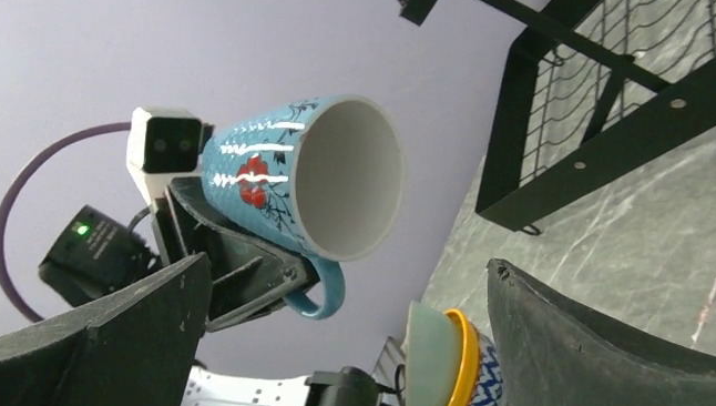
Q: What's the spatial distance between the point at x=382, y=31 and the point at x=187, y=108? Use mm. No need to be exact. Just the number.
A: 362
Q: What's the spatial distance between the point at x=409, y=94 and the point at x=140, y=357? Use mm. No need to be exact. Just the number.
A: 800
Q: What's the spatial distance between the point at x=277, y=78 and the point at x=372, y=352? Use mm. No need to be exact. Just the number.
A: 504
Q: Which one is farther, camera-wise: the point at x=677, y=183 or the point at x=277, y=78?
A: point at x=277, y=78
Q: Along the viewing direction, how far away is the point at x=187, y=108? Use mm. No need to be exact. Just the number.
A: 805
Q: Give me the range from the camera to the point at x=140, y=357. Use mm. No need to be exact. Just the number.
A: 102
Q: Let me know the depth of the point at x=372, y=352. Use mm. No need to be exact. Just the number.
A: 847
